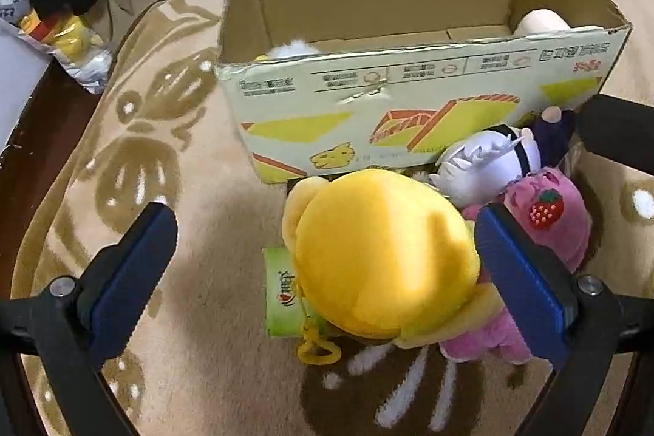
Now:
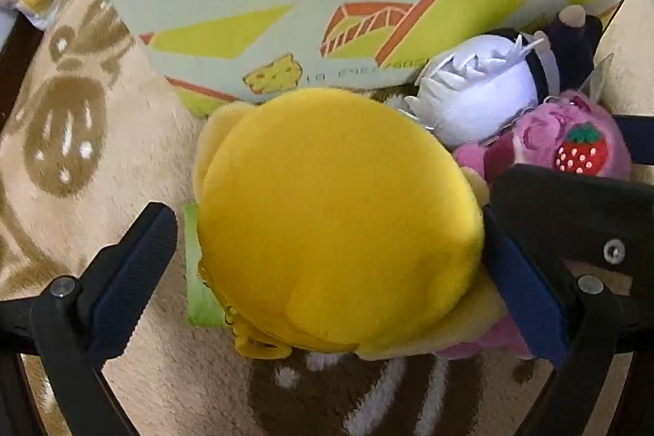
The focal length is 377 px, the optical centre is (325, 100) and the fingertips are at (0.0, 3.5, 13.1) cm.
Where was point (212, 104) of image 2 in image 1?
[284, 175]
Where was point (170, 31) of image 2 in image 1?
[266, 123]
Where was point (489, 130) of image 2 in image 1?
[489, 195]
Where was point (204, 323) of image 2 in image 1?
[280, 333]
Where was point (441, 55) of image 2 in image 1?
[455, 145]
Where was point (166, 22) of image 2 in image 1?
[265, 117]
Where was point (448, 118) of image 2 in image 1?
[459, 189]
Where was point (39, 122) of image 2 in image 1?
[112, 174]
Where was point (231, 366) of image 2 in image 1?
[288, 372]
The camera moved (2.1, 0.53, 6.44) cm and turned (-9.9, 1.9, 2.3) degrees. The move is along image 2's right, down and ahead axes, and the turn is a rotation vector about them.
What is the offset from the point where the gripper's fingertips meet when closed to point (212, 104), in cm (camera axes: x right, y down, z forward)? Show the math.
In image 1: (284, 175)
Lens distortion: small
Corrected for the turn = (284, 175) rotated by (9.9, -1.9, -2.3) degrees = (274, 111)
Shift in x = 274 - 212 = 62 px
Pixels from centre = 274 - 325 = -51 px
Depth = (focal length * move right - pixels from centre * move ahead) / shift = (377 * 2.1 - (-51) * 6.44) / 62 = (791.7 - (-328.44)) / 62 = 1120.14 / 62 = 18.1 cm
Right of the camera ~ -5.6 cm
Down from the camera ~ 0.2 cm
From the fingertips = (right, down, depth) - fingertips = (-5.6, 0.2, 18.1) - (0.0, 3.5, 13.1) = (-5.6, -3.3, 5.0) cm
If I closed now, would that point be between the fingertips? no
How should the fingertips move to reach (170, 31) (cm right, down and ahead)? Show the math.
In image 1: (266, 123)
Lens distortion: too large to triangulate
Estimated depth ~ 13.4 cm
Right of the camera ~ -6.0 cm
Down from the camera ~ -2.7 cm
From the fingertips = (right, down, depth) - fingertips = (-6.0, -2.7, 13.4) - (0.0, 3.5, 13.1) = (-6.0, -6.2, 0.3) cm
If I closed now, would that point be between the fingertips? no
